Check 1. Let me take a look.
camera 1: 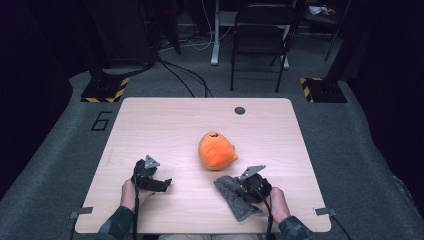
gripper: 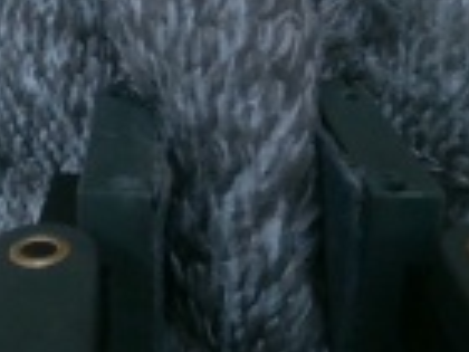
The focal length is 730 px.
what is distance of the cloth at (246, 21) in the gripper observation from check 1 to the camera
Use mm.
86
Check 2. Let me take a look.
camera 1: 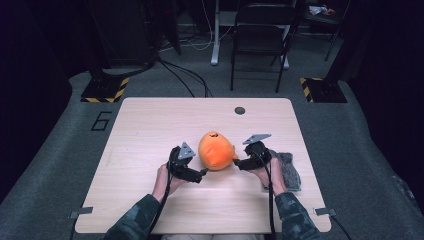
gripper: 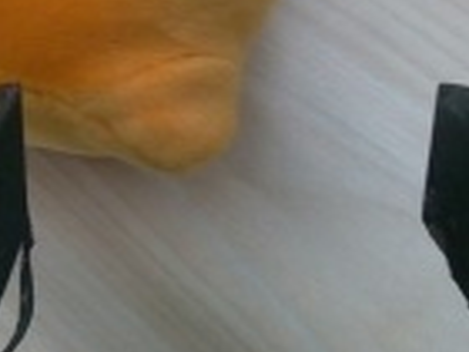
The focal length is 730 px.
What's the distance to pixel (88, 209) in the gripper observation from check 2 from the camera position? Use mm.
168
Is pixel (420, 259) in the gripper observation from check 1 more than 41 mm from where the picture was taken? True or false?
True.
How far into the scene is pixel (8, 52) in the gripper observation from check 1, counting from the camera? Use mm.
100
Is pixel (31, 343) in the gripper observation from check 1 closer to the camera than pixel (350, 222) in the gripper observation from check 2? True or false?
True.
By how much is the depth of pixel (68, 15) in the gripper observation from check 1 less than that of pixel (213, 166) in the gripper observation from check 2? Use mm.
74
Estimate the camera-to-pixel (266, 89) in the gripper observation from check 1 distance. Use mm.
86
